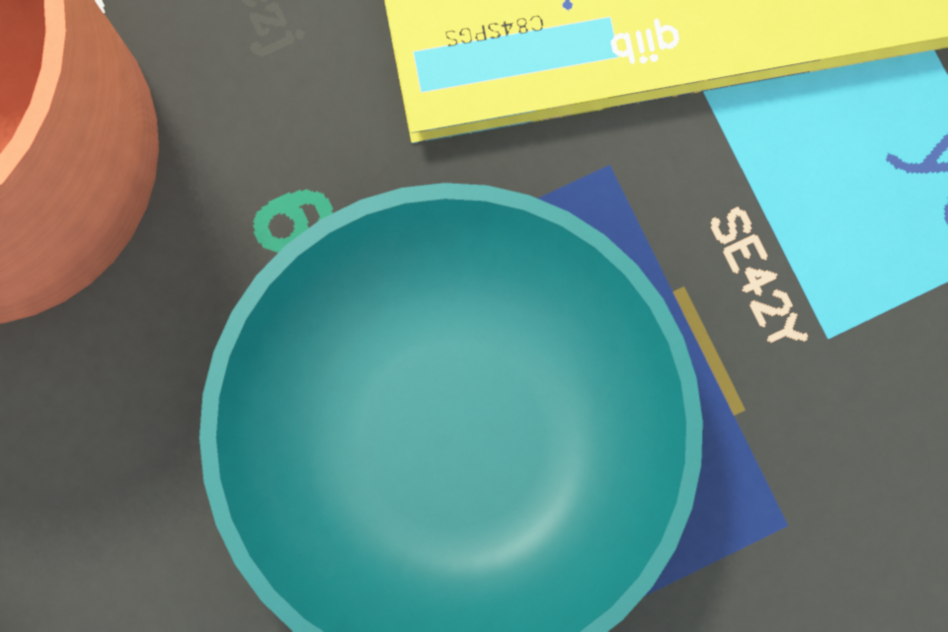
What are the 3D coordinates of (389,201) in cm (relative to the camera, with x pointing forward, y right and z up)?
(27.6, -1.6, 2.1)

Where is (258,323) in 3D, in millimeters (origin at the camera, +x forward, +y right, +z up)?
(276, -41, -1)

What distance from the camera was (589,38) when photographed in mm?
297

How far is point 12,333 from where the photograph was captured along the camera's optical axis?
296 mm

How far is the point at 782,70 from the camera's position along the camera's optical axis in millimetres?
306

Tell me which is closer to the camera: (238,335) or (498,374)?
(238,335)

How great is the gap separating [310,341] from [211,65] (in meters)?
0.06

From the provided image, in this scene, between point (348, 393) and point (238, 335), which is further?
point (348, 393)

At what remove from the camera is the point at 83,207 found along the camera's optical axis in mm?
262

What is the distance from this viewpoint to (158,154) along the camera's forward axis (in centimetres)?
30.2

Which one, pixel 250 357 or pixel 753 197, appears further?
pixel 753 197

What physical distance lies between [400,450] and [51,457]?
0.07 m

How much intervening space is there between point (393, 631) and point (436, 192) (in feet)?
0.27

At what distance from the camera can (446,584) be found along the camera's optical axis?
0.29m

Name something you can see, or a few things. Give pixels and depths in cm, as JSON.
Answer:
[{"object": "bowl", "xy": [450, 421], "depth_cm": 29.3}]

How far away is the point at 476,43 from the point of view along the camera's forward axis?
297mm

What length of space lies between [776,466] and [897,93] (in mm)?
83

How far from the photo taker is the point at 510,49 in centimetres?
29.7
